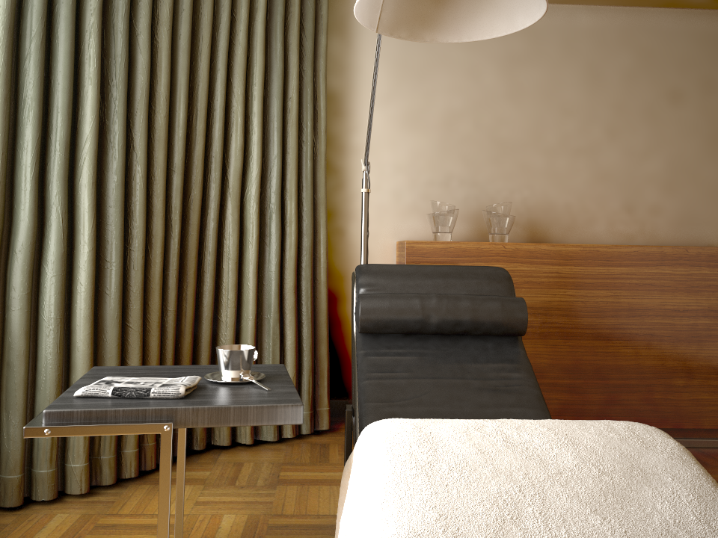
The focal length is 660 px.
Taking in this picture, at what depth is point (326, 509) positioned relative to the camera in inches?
87.9

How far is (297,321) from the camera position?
3.00 metres

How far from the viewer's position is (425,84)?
3.35m

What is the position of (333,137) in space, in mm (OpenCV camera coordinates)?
(-132, -676, 3342)

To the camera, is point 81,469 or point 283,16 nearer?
point 81,469

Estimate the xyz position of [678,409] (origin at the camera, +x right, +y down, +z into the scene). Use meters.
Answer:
(1.42, 0.62, 3.00)

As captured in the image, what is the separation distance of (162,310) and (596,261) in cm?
187

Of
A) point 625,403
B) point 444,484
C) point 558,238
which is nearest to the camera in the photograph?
point 444,484

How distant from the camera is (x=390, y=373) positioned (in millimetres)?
2090

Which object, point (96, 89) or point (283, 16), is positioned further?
point (283, 16)

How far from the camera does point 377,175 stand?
132 inches

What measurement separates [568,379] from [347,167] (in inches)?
57.5

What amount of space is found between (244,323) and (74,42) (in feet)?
4.25

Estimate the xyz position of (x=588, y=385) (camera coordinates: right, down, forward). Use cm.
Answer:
(102, 52, 298)

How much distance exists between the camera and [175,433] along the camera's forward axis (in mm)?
2681

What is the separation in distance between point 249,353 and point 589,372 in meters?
1.87

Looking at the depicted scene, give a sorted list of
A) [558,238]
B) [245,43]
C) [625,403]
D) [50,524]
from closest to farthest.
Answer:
[50,524] < [245,43] < [625,403] < [558,238]

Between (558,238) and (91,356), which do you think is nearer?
(91,356)

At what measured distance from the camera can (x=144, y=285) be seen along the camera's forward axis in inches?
98.6

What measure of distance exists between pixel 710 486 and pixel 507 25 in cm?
113

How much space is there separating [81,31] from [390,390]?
161cm

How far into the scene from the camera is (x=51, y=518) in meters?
2.11

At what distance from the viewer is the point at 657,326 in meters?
2.99
